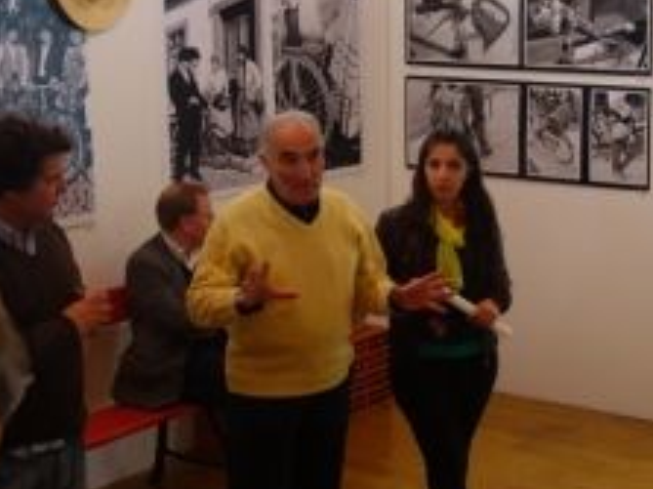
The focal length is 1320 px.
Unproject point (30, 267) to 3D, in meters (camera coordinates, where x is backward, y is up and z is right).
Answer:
(-3.35, -0.05, -0.70)

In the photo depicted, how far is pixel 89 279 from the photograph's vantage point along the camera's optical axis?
5.68 meters

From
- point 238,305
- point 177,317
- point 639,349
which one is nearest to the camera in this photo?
point 238,305

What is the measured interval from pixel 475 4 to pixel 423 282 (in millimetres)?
2966

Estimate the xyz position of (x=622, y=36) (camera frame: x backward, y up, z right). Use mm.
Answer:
(-6273, 1010, 1430)

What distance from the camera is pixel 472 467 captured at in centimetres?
595

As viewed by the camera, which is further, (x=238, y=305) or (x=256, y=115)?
(x=256, y=115)

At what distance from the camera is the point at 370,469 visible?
5.94 metres

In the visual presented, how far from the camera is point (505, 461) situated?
600 centimetres

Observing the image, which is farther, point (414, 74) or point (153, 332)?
point (414, 74)

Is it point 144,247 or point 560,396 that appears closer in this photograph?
point 144,247

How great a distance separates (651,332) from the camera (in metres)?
6.43

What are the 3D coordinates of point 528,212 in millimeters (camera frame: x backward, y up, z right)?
(-6795, 165, 1045)

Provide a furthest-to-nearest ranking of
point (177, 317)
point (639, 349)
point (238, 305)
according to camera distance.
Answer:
point (639, 349) → point (177, 317) → point (238, 305)

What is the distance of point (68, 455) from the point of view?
3411 millimetres

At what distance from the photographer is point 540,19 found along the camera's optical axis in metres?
6.53

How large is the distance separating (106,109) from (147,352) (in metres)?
1.01

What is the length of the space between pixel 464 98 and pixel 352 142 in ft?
2.05

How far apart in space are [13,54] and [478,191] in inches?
75.5

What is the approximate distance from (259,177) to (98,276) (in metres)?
0.99

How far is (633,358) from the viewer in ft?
21.4

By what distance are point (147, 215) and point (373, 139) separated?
167 cm

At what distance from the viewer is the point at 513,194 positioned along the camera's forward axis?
683cm
